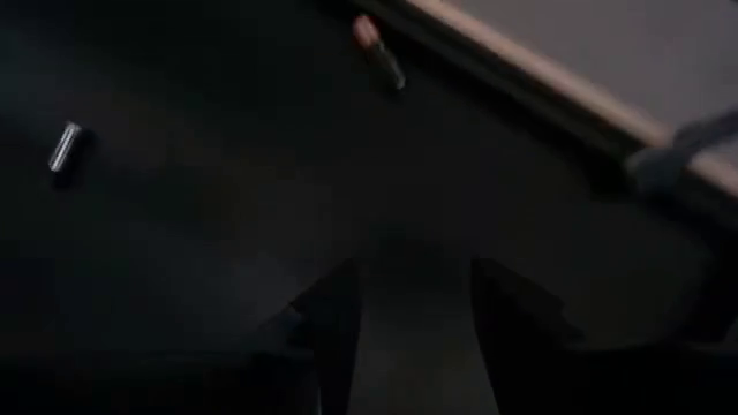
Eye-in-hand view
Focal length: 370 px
How far does point <123, 210> lie from the point of view of this shot (inches)? Just the number.
=> 9
Of point <329, 303> and the slim silver-white cylinder battery near <65, 148>, which lies nearer to the camera?
=> point <329, 303>
Quick one: depth of point <429, 214> (inches)? Just the number.
=> 9
how far away is point <73, 81> from the camera in this shot
Use inches. Just the number.
=> 10
what is distance of point <465, 21> to the camera
Use inches. Just the number.
=> 9
What's the depth to point <135, 174> (inches)? Just the number.
=> 10
Say the depth of point <281, 149>. Use inches. Just the number.
=> 9
